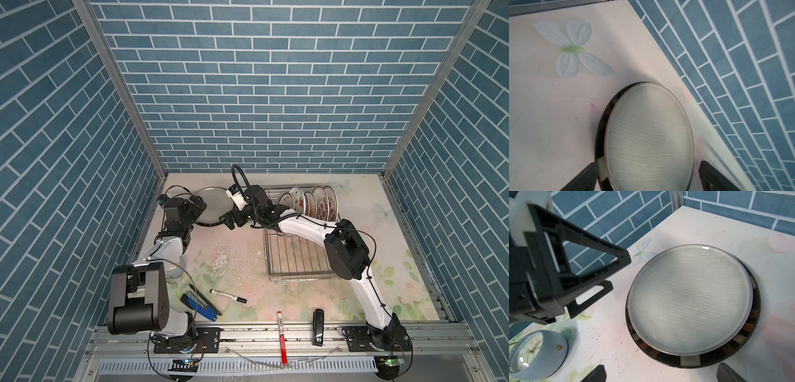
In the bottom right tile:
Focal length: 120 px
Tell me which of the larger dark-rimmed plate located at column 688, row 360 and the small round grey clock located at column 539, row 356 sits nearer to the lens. larger dark-rimmed plate
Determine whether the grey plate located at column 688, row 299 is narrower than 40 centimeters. yes
